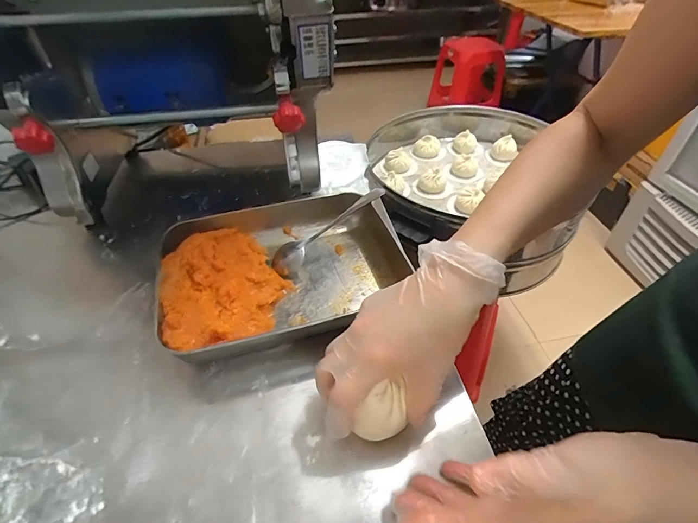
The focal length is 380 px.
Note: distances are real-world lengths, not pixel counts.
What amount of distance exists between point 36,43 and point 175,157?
0.291 m

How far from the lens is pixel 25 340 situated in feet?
1.274

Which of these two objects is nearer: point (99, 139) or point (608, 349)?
point (608, 349)

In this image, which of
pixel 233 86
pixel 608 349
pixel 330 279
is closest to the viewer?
pixel 330 279

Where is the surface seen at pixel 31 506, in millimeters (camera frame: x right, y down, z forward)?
(-236, 182, 283)

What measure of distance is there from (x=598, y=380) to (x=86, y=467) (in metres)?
0.590

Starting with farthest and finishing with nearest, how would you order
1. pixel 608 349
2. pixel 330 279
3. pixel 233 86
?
pixel 233 86
pixel 608 349
pixel 330 279

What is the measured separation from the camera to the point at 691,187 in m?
1.227

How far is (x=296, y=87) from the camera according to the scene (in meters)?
0.431

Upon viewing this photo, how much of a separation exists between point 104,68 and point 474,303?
515 mm

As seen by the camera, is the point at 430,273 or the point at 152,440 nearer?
the point at 430,273

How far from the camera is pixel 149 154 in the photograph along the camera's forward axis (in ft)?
2.193

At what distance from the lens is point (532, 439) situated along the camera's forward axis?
0.640 meters

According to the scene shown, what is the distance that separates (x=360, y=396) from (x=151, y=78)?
49.0 centimetres

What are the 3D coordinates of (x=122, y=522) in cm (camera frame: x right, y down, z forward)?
(-16.3, 18.8, 27.3)

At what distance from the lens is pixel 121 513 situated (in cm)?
27.7

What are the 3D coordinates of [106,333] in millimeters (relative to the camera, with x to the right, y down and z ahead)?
(-247, 74, 386)

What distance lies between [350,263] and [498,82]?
2.205m

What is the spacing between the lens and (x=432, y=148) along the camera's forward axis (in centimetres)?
102.4

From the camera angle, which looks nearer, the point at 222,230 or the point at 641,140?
the point at 641,140

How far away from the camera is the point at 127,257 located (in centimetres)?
51.8

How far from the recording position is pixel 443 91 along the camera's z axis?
2.530 meters

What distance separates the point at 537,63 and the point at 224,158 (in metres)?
2.206
